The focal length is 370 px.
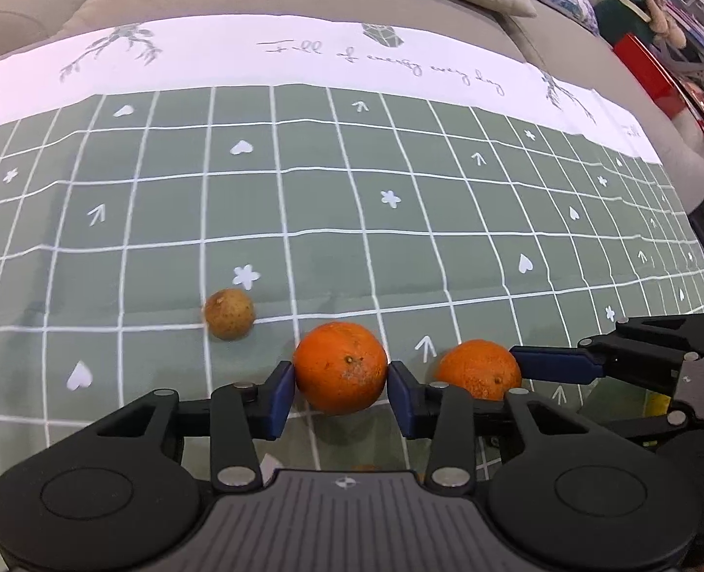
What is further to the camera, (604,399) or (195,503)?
(604,399)

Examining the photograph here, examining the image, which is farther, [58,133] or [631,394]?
[58,133]

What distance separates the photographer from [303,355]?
150 millimetres

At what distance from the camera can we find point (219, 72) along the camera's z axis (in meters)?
0.256

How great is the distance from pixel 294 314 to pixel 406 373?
78 mm

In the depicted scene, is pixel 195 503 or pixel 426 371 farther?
pixel 426 371

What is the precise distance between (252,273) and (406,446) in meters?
0.123

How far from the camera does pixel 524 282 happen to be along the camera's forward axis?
0.239 metres

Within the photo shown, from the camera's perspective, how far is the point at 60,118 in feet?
0.658

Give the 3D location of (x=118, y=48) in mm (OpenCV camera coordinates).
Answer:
(-231, -236, 247)

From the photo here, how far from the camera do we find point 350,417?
17.6 cm

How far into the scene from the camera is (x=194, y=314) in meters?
0.176

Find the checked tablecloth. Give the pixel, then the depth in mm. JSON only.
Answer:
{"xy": [343, 231], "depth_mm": 217}

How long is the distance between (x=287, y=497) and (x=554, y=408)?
7.0cm

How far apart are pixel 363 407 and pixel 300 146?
17.8cm

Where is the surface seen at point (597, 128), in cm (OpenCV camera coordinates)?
(35.6, -22.5, 40.2)

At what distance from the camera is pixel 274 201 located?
8.44 inches

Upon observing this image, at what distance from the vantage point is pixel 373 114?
0.891 ft
